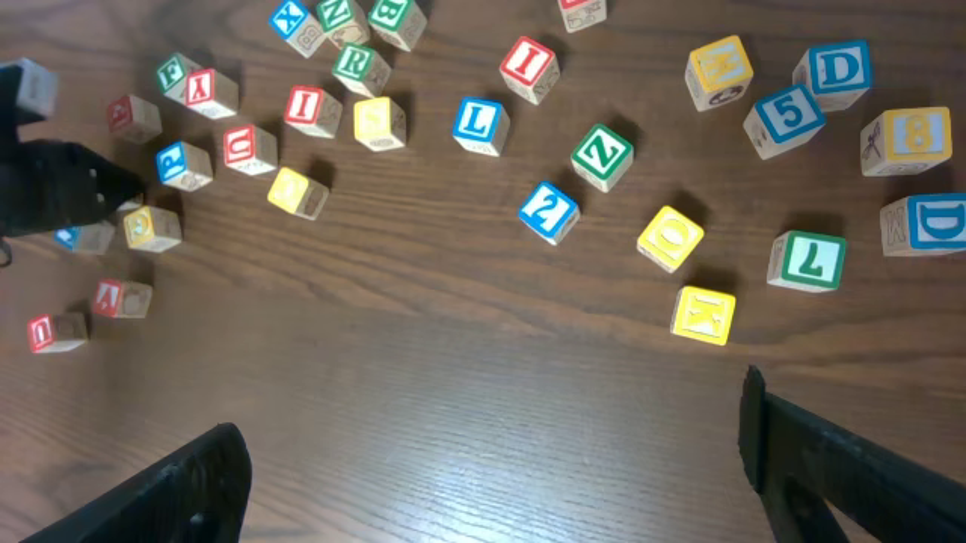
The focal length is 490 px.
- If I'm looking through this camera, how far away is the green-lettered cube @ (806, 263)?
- 0.281 m
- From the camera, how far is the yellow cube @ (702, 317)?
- 0.293 m
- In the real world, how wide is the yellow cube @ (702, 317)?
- 0.031 m
